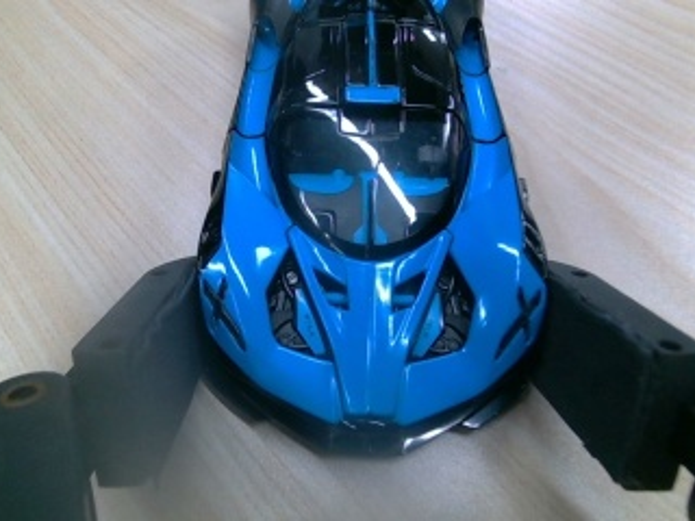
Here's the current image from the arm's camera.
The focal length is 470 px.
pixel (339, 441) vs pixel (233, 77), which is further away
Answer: pixel (233, 77)
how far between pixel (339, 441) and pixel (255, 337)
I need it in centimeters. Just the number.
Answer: 2.5
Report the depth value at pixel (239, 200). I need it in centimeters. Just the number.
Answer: 8.3
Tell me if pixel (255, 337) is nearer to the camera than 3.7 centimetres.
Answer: No.
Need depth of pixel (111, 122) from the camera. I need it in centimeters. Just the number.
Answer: 13.7
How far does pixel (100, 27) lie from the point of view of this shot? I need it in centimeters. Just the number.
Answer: 16.0
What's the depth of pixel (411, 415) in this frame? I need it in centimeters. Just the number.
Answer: 8.3
